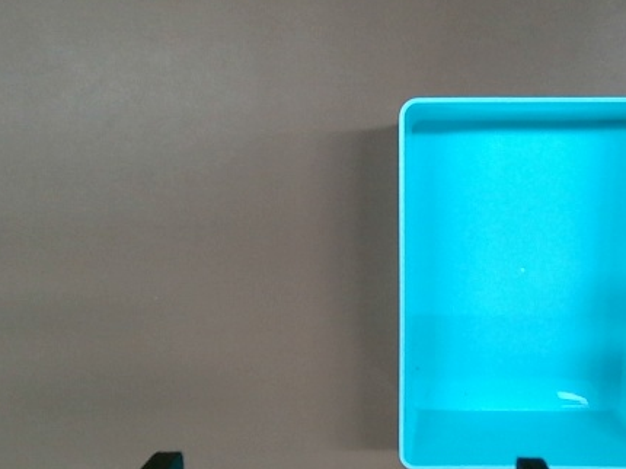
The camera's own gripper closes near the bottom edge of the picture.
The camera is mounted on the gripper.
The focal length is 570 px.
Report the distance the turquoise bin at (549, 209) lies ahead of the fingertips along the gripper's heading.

0.391 meters

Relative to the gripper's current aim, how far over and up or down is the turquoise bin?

Right 0.167 meters, up 0.066 meters

